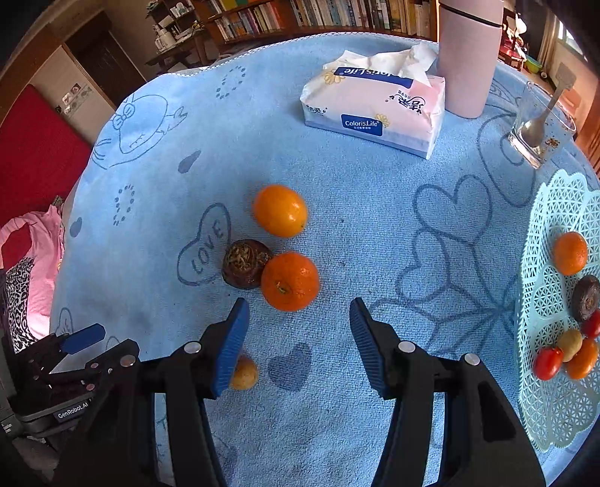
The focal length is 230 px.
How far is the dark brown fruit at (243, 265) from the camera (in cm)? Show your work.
True size ≈ 3.8 cm
Edges: (234, 287), (255, 240)
Apparent size = √((255 - 234)² + (287 - 240)²) = 51 px
Distance from the camera = focal length × true size / apparent size = 230 × 3.8 / 51 = 17.1 cm
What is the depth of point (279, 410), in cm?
13.6
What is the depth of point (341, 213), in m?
0.174
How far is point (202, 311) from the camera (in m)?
0.180
